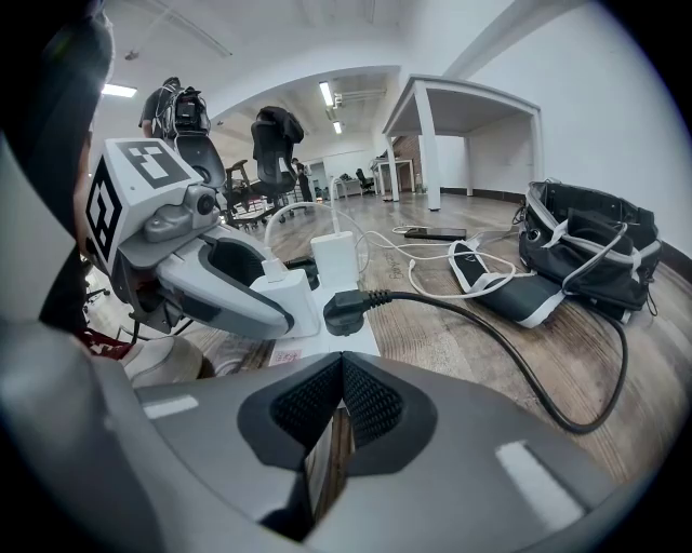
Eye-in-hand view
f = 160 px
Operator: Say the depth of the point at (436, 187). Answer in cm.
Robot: The depth is 74.2 cm.
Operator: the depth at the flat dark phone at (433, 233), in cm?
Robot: The camera is 40.1 cm from the flat dark phone at (433, 233).
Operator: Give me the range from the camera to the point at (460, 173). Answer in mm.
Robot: About 1576 mm from the camera.
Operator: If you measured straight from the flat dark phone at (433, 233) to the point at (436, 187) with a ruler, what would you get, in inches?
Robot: They're about 21.6 in apart.
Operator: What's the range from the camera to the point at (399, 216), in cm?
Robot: Close to 77.4 cm.
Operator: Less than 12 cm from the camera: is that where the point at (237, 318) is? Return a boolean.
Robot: True
